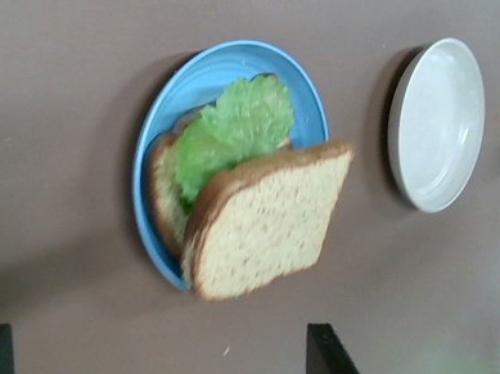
Query: gripper to the blue plate at (292, 70) move?? left right up down fwd back
(in centimetres)
Not visible? Then just say 'absent'.
Result: right: 9.1; up: 10.2; forward: 25.6
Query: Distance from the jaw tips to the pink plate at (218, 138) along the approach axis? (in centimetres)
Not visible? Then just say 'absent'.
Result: absent
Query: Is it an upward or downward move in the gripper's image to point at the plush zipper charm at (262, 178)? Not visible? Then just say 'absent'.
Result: absent
